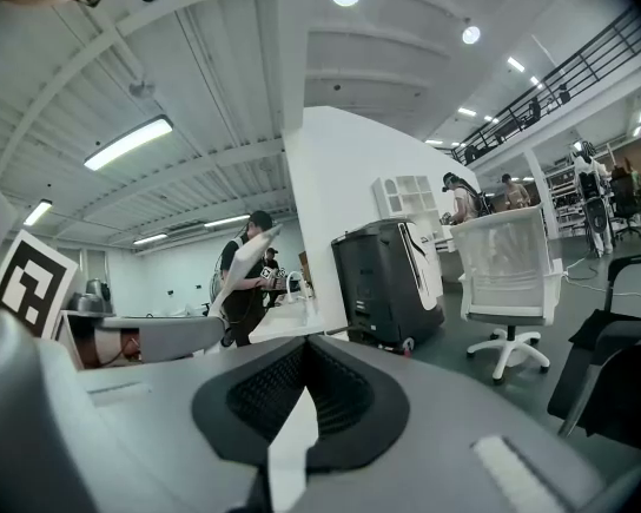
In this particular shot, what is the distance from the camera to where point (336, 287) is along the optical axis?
5.511 ft

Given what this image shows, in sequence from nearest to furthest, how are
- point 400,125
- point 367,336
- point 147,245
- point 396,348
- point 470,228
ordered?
point 470,228 → point 396,348 → point 367,336 → point 147,245 → point 400,125

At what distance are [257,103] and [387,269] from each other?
2058mm

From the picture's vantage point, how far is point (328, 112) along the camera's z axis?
265.3 cm

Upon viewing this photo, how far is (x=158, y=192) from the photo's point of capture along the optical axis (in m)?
2.37

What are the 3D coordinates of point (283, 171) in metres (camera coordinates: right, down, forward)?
(-0.675, -1.577, 3.040)

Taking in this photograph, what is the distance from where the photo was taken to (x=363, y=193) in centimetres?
258.3

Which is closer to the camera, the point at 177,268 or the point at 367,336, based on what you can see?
the point at 367,336

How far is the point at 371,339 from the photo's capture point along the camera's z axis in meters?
1.37

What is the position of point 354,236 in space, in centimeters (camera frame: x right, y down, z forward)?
(26.2, -15.5, 137.0)

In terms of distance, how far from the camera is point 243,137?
1.89m

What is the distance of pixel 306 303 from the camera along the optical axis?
1.27m

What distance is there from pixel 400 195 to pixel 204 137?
2.82 m

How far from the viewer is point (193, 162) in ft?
6.47

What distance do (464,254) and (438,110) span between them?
6.71m

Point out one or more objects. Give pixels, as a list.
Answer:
- squeegee [239, 260]

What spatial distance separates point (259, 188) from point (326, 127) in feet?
5.87

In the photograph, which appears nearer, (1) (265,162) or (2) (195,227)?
(1) (265,162)
